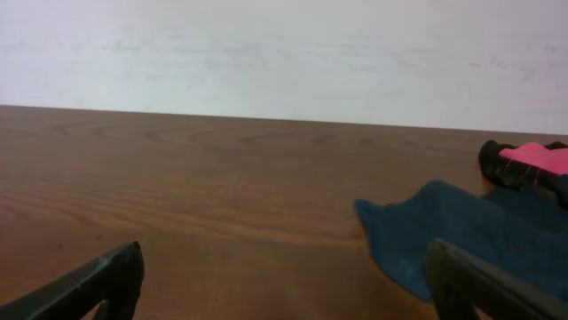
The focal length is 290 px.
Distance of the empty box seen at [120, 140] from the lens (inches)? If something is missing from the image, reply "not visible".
not visible
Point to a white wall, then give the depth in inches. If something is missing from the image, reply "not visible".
[284, 53], 21.6 inches
